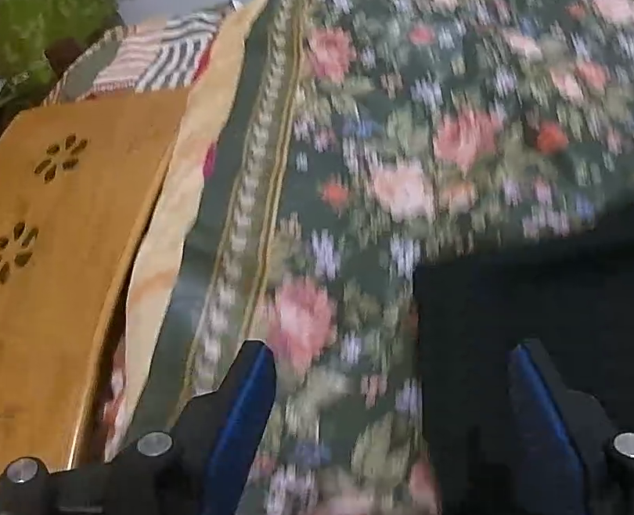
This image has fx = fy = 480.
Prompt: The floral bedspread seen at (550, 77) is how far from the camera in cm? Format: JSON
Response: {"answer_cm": 35.8}

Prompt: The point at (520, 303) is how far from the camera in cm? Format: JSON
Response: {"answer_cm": 21.9}

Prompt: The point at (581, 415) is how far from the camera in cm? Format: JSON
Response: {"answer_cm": 7.8}

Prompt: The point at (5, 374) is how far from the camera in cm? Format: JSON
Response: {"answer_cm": 35.6}

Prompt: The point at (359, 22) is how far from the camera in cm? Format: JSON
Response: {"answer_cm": 42.3}

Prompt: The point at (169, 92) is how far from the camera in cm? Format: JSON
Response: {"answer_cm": 54.4}

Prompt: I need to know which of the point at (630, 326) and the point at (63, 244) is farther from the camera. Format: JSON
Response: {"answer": "point at (63, 244)"}

